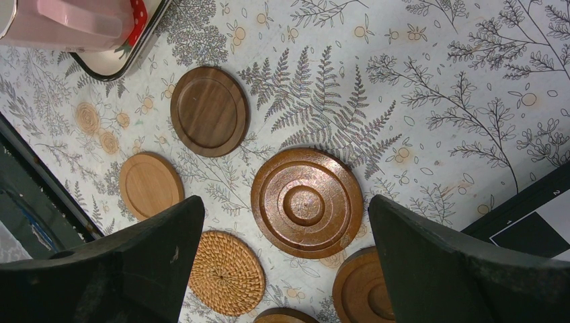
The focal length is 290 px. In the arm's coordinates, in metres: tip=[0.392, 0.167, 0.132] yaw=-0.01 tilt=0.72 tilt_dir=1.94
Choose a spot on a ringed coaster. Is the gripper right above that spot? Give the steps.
Ringed coaster: at (305, 188)
Spot straight below the gripper: (330, 157)
Offset right in the image ≈ -0.024 m
Offset up in the image ≈ -0.032 m
Image right, in the arm's axes = (cos(yaw), sin(yaw)) = (cos(-0.01), sin(-0.01)) = (1.000, -0.010)
Image up, in the arm's axes = (-sin(yaw), cos(yaw)) = (0.010, 1.000)
Move = offset right × image right + offset up × image up = -0.024 × (1.000, -0.010) + (-0.032) × (0.010, 1.000) = (-0.024, -0.032) m
Goal = tip + move = (0.392, 0.167) + (-0.024, -0.032) = (0.368, 0.135) m
Distance to move = √((-0.024)² + (-0.032)²) = 0.040 m
Lined up (within 0.02 m)? 0.040 ≥ 0.02, so no
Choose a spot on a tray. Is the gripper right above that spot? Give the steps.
Tray: at (105, 65)
Spot straight below the gripper: (330, 157)
Offset right in the image ≈ -0.243 m
Offset up in the image ≈ 0.090 m
Image right, in the arm's axes = (cos(yaw), sin(yaw)) = (cos(-0.01), sin(-0.01)) = (1.000, -0.010)
Image up, in the arm's axes = (-sin(yaw), cos(yaw)) = (0.010, 1.000)
Move = offset right × image right + offset up × image up = -0.243 × (1.000, -0.010) + 0.090 × (0.010, 1.000) = (-0.242, 0.092) m
Goal = tip + move = (0.392, 0.167) + (-0.242, 0.092) = (0.150, 0.259) m
Distance to move = √((-0.242)² + 0.092²) = 0.259 m
Lined up (within 0.02 m)? 0.259 ≥ 0.02, so no
